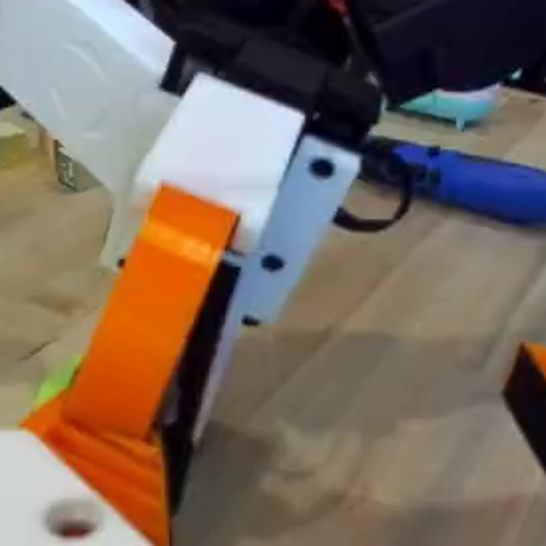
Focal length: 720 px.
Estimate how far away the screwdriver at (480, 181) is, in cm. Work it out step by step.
Actual size ≈ 4.5 cm
Endpoints: (474, 212), (486, 158)
Size in the image = √((486 − 474)² + (212 − 158)²) = 55 px
Distance = focal length × actual size ÷ size in the image = 720 × 4.5 ÷ 55 = 58.9 cm
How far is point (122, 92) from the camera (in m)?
0.24
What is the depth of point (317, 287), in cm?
51.9
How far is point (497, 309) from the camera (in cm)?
50.8
